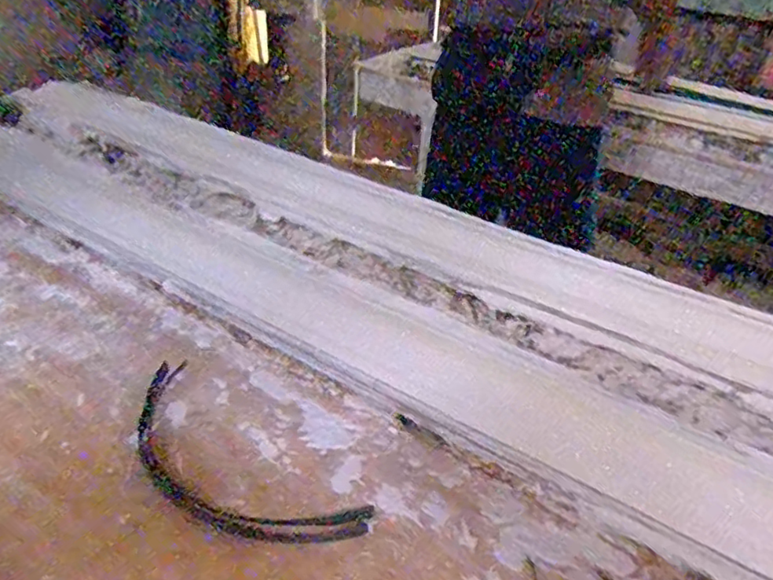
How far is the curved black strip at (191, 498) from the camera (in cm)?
47.5
